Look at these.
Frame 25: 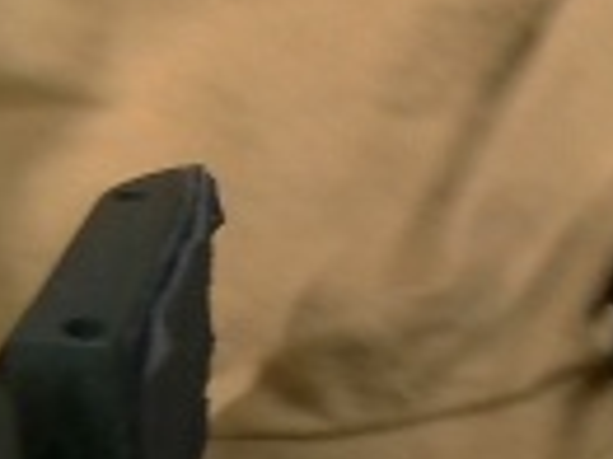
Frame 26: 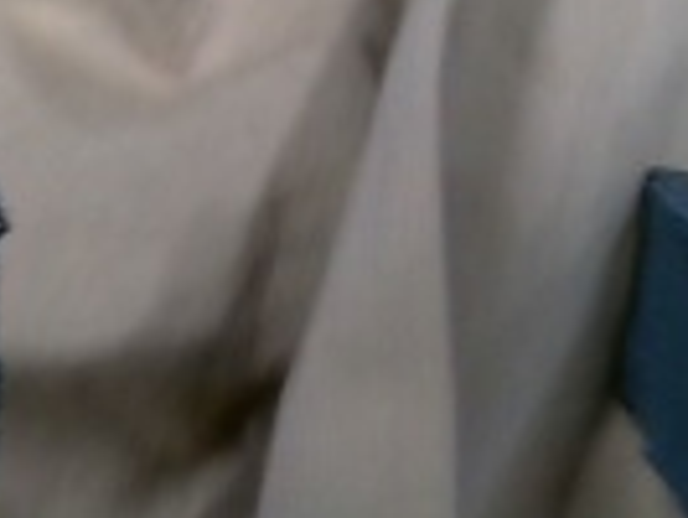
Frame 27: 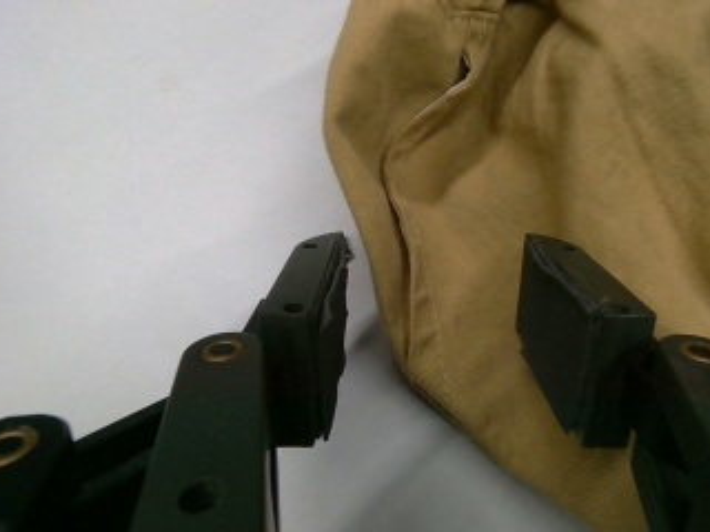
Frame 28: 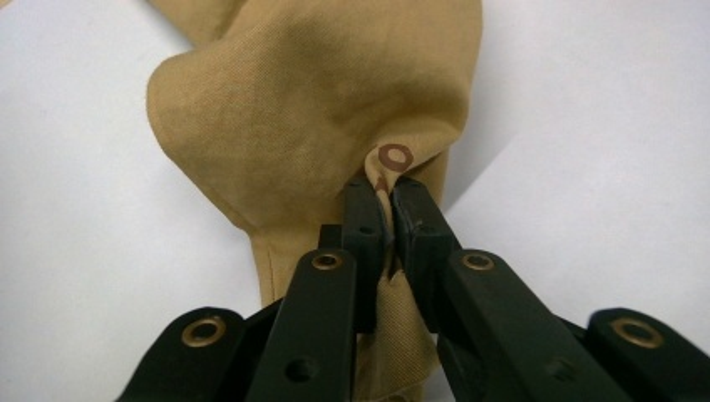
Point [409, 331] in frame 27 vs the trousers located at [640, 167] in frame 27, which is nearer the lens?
Point [409, 331] in frame 27
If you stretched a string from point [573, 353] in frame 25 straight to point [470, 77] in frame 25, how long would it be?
4.0 cm
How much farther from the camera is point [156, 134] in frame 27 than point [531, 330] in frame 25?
4.1 cm
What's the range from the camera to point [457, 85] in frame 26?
10.6 cm
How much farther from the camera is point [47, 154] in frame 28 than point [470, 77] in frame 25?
2.6 cm
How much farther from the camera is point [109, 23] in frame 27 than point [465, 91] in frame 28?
8.2 cm
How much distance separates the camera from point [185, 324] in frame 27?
12.3 cm
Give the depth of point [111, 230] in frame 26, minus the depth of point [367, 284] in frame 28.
3.7 cm
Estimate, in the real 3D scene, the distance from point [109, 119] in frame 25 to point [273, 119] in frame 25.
2.1 cm
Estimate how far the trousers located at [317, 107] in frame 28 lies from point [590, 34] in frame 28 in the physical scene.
10.8 cm
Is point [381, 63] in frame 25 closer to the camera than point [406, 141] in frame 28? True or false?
False
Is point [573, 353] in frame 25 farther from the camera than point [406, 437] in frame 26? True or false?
True
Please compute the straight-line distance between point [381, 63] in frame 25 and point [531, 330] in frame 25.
4.2 cm
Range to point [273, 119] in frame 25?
13.2 cm
